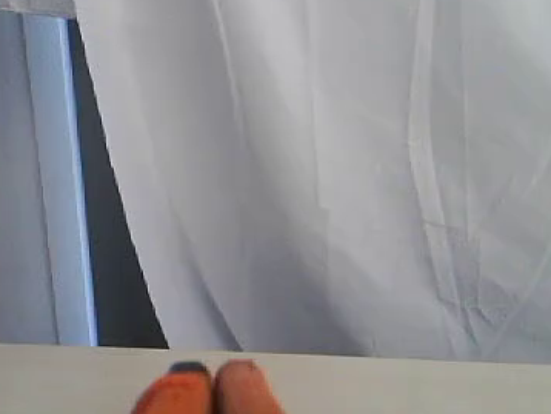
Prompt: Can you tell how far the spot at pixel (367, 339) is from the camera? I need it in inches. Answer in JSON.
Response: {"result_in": 31.1}

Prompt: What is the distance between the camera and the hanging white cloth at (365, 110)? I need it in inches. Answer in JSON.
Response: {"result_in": 28.8}

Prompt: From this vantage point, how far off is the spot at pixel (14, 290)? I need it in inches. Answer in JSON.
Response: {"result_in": 42.9}

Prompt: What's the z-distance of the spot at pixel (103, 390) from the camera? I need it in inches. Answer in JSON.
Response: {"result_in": 23.8}

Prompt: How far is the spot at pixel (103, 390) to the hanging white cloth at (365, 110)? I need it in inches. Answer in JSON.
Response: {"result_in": 13.9}

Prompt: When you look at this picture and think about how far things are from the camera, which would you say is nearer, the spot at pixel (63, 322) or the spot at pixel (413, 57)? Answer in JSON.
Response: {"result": "spot at pixel (413, 57)"}

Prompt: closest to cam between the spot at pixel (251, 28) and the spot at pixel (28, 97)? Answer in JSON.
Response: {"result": "spot at pixel (251, 28)"}

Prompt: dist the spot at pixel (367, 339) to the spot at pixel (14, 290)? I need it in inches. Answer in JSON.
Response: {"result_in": 22.2}

